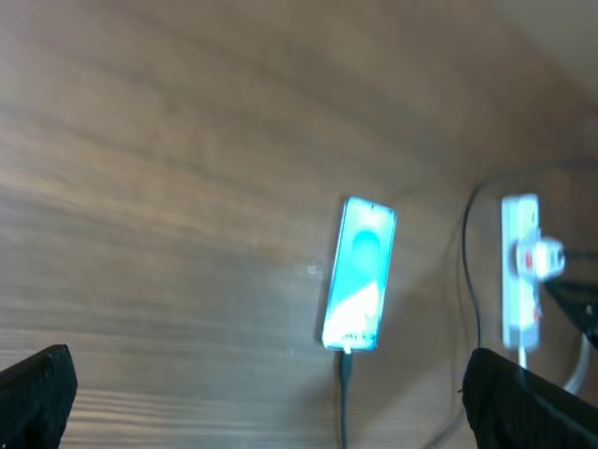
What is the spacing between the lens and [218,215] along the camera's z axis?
0.330 meters

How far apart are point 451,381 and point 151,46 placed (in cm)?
48.6

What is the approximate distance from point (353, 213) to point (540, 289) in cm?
39.1

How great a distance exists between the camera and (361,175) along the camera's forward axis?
0.418 meters

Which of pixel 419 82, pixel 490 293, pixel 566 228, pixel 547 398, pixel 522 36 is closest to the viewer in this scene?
pixel 547 398

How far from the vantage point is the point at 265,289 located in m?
0.356

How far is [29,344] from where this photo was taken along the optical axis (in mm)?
255

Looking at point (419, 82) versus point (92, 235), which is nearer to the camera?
point (92, 235)

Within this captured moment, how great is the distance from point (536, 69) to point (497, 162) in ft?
0.574

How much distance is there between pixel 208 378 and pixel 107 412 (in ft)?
0.257

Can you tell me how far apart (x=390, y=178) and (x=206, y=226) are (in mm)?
215

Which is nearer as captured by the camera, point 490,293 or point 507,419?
point 507,419

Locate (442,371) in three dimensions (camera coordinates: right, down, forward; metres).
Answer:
(0.172, 0.176, 0.493)

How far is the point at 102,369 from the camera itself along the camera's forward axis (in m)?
0.281

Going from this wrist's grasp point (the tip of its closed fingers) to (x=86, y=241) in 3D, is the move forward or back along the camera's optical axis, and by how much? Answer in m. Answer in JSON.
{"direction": "forward", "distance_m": 0.180}

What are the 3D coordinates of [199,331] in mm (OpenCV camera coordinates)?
(-80, 86, 322)

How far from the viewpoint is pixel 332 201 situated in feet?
1.299

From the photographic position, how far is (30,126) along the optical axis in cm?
25.5

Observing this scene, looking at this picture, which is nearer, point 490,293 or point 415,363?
point 415,363

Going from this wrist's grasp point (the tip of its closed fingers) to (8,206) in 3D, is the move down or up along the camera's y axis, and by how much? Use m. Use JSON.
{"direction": "up", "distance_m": 0.046}

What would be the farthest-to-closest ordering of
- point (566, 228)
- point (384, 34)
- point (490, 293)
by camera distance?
point (566, 228), point (490, 293), point (384, 34)

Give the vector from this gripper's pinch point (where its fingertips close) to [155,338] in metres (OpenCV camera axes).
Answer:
(-0.103, 0.053, 0.206)

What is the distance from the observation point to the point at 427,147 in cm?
47.4

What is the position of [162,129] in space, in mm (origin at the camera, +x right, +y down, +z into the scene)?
(-105, -73, 304)

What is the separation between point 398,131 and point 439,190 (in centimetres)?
9.2

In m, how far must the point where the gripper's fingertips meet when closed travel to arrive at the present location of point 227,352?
0.257

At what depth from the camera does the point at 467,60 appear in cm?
51.6
